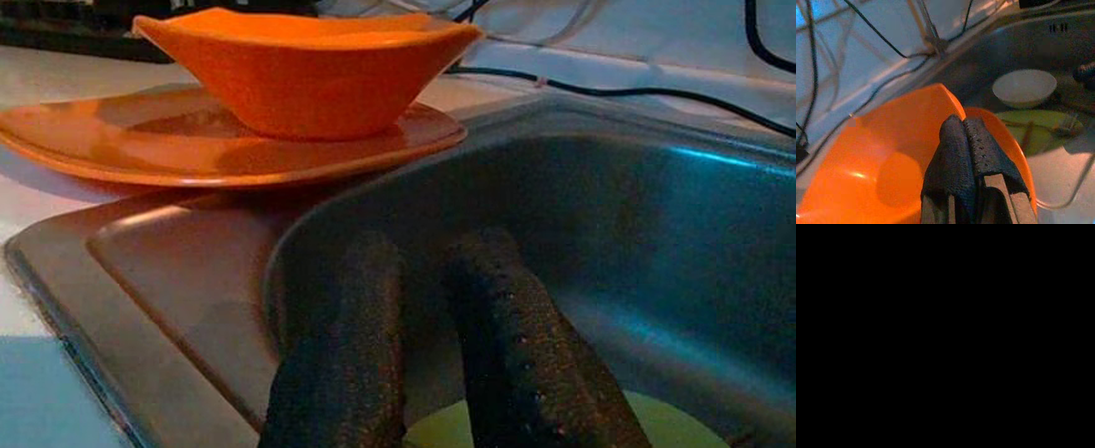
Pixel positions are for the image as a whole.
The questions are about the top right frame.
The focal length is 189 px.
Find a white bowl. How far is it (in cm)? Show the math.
Position in the image: (1024, 89)
Opposite edges: (992, 89), (1056, 87)
Apparent span = sqrt((1056 - 992)**2 + (89 - 87)**2) = 64 px
True span ~ 16.1 cm
Depth = focal length * true span / apparent span = 189 * 16.1 / 64 = 47.5 cm
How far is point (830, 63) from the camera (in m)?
0.41
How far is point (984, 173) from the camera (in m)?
0.06
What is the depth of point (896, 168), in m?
0.25
